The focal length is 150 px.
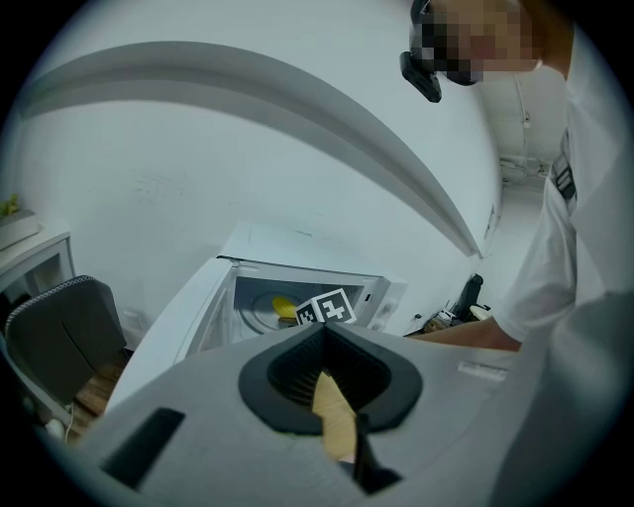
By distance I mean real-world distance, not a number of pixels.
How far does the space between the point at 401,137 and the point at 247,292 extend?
0.801 m

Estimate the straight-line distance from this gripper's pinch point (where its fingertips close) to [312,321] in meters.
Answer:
0.139

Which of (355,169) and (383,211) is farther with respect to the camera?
(383,211)

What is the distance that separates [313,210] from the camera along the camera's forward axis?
0.603 m

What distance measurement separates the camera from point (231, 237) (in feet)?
0.911

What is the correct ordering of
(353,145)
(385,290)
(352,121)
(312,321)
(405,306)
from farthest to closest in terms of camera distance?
1. (405,306)
2. (353,145)
3. (352,121)
4. (385,290)
5. (312,321)

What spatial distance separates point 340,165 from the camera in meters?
0.576

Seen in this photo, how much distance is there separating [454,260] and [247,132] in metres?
2.197

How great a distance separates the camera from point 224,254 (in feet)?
0.637

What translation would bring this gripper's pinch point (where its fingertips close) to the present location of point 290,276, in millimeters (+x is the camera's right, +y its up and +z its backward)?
(-57, 11, -143)

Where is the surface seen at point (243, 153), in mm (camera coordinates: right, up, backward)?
(-264, 342, -430)

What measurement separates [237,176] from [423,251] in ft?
4.196

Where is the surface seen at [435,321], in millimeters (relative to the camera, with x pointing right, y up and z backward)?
(1675, -998, -1729)

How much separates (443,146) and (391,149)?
1.162 feet

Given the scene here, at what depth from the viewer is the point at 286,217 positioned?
57.1cm

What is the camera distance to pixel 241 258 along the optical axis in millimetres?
206

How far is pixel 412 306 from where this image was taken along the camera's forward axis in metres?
1.312

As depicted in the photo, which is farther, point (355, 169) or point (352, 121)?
point (355, 169)

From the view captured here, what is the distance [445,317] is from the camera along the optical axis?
1.788 meters

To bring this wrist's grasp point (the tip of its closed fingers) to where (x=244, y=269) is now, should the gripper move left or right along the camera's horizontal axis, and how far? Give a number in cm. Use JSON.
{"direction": "left", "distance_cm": 12.3}

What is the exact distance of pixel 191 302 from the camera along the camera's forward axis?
0.331 ft

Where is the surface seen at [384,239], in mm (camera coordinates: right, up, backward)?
(377, 77, -818)

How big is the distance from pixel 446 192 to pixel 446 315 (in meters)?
2.153

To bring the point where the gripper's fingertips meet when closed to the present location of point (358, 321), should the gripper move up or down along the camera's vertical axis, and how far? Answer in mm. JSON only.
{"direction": "down", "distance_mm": 142}

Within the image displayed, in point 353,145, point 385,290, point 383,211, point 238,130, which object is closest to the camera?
point 385,290

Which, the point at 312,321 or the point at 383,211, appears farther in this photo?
the point at 383,211

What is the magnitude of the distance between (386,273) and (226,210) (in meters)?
0.564
